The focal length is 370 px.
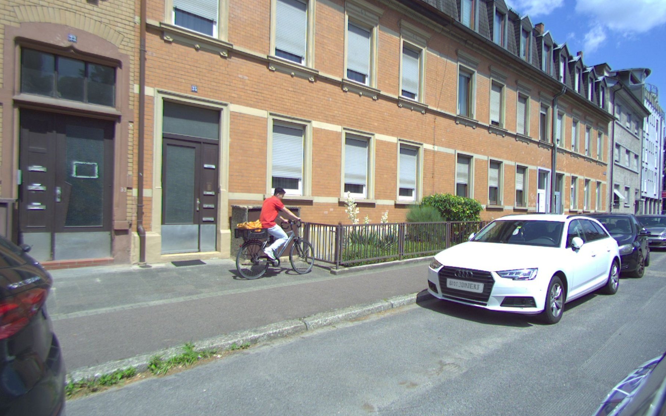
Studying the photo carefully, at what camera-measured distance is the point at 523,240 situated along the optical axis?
593 cm

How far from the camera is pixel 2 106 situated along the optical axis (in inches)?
233

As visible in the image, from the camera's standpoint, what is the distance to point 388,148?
1162 cm

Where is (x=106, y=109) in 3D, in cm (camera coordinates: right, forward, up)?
(-427, 687, 179)

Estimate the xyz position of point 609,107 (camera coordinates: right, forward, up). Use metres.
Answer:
(19.21, 25.60, 6.68)

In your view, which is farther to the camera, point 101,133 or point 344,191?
point 344,191

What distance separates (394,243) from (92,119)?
771 centimetres

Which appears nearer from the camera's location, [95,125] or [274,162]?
[95,125]

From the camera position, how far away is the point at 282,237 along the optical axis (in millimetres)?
7013

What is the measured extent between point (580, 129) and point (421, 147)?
49.9 feet

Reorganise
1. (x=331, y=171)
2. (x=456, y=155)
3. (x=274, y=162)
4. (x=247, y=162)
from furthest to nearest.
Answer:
(x=456, y=155), (x=331, y=171), (x=274, y=162), (x=247, y=162)

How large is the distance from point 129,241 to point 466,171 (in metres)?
12.1

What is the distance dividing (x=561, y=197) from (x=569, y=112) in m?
4.66

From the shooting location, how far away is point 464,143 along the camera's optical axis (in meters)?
14.3

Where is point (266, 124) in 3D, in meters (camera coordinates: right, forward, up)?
(-1.62, 8.96, 1.96)

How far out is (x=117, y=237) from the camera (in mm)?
6974

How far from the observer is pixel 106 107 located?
689 cm

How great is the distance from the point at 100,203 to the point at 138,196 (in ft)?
2.27

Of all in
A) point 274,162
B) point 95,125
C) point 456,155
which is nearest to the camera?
point 95,125

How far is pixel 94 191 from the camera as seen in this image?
692cm

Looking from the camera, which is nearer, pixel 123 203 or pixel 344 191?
pixel 123 203

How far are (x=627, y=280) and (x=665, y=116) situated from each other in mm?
45630

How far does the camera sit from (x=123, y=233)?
7028 millimetres
